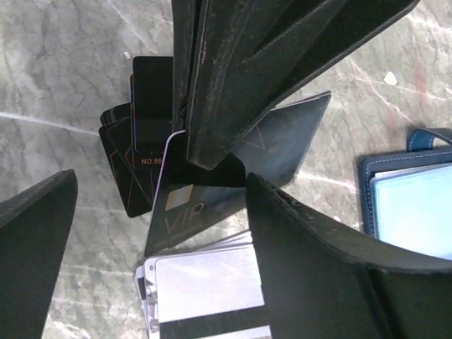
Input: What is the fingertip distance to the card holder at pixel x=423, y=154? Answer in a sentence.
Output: The straight-line distance between the gripper tips and the card holder at pixel x=423, y=154 is 0.201m.
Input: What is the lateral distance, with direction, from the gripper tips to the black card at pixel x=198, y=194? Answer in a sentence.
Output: With respect to the gripper tips, the lateral displacement of the black card at pixel x=198, y=194 is 0.015m right.
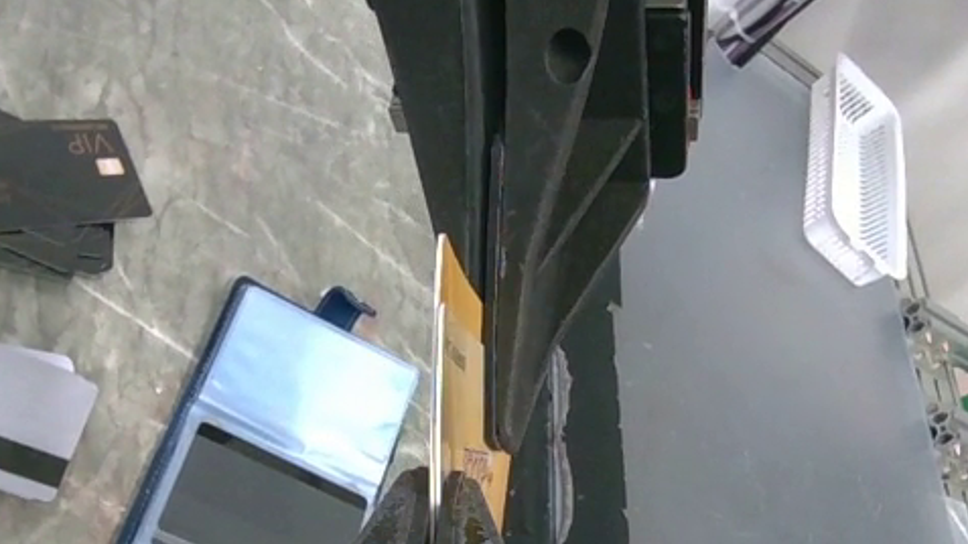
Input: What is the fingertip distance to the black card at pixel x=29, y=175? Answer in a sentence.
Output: The straight-line distance between the gripper tips and the black card at pixel x=29, y=175 is 0.318m.
